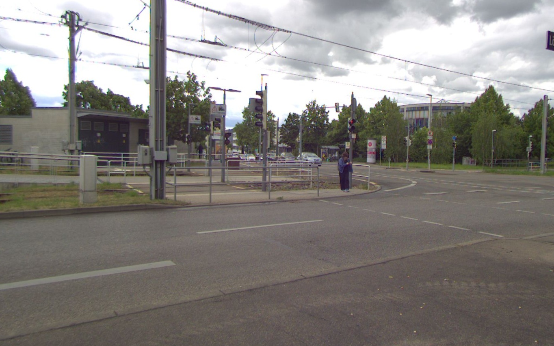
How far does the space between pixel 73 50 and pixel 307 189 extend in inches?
617

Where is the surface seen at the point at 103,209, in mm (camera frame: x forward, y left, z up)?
(9563, 4080, -821)

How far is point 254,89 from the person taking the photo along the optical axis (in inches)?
579

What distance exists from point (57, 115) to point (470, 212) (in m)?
26.4

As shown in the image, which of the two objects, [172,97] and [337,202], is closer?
[337,202]

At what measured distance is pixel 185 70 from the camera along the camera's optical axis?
3300 centimetres

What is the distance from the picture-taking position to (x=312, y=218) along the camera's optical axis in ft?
28.6

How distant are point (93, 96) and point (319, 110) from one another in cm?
4134

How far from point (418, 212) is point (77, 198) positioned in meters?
8.79

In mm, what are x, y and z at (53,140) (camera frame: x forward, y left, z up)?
(27300, 15095, 2135)

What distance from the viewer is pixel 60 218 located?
8429 millimetres

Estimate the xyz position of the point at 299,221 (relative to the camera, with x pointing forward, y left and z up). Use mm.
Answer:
(8463, -490, -975)

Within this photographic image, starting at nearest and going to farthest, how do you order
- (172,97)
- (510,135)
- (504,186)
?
(504,186)
(172,97)
(510,135)

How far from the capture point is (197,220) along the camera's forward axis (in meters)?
8.41

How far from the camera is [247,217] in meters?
8.88

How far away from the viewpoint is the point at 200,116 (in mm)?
30816

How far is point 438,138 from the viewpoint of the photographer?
55.2 meters

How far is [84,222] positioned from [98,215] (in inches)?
30.3

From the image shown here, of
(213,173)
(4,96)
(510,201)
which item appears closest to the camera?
(510,201)

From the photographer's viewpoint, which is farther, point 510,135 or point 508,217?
point 510,135

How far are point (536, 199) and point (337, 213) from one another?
8.24 m

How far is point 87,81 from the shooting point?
50.6 meters

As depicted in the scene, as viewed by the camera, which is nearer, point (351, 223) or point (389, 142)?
point (351, 223)
